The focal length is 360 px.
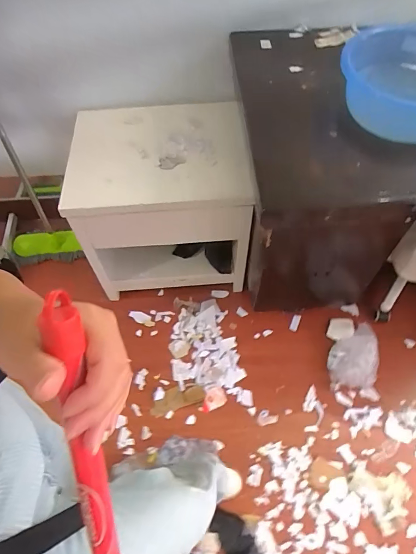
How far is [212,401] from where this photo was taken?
4.099 ft

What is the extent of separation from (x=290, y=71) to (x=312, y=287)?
701 millimetres

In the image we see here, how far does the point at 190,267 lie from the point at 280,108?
63.0cm

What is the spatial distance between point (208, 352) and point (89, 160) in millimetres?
768

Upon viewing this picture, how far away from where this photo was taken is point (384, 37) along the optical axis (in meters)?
0.837

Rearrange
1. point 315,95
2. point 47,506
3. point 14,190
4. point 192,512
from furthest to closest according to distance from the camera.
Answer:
point 14,190, point 315,95, point 192,512, point 47,506

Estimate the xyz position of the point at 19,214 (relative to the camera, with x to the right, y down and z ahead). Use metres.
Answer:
(-0.817, -0.274, 1.568)

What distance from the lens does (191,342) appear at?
136.1 cm

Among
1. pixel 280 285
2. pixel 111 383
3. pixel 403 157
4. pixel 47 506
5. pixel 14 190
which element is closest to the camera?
pixel 111 383

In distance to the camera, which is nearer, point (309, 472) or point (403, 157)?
point (403, 157)

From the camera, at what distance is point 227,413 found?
1.230 meters

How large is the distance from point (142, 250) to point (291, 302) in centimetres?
60.8

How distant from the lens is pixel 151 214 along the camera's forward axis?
1015mm

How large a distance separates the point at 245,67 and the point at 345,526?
1368mm

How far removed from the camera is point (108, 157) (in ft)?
3.606

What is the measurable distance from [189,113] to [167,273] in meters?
0.571

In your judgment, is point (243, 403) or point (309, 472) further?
point (243, 403)

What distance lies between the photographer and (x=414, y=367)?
134.5 centimetres

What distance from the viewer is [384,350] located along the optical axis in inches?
55.00

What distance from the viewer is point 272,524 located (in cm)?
105.5

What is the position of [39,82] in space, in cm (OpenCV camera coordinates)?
(-58.2, -67.5, 124.8)

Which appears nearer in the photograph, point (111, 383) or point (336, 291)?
point (111, 383)

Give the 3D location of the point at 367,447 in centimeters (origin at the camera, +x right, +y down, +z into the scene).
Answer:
(51.3, 55.0, 116.3)
